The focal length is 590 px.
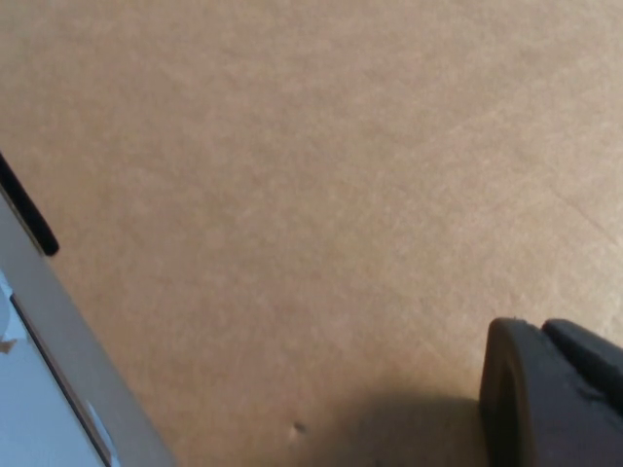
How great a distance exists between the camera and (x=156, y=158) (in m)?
0.147

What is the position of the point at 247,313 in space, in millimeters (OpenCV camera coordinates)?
(-14, 16, 127)

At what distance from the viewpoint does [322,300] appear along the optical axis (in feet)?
0.428

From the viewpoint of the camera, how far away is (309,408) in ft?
0.385

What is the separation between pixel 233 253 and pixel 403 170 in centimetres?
5.1

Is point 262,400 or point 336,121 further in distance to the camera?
point 336,121

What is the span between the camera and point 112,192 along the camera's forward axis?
0.140 m

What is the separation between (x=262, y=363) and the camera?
121 mm

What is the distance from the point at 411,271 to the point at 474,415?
0.112 feet

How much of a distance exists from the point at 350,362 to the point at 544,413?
4.7 centimetres

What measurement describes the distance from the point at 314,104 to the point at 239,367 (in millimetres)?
78

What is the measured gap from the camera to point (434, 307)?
13.2cm

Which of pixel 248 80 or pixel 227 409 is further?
pixel 248 80

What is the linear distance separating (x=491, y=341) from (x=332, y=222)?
0.156 feet

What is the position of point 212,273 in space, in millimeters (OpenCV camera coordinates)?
(-22, 8, 131)

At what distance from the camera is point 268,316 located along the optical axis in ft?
0.416

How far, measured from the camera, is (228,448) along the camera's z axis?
4.41 inches

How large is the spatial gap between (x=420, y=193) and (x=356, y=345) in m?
0.046

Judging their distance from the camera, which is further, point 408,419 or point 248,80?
point 248,80

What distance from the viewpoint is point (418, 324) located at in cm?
13.0

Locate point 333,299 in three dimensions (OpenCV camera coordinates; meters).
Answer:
(0.004, 0.013, 0.131)
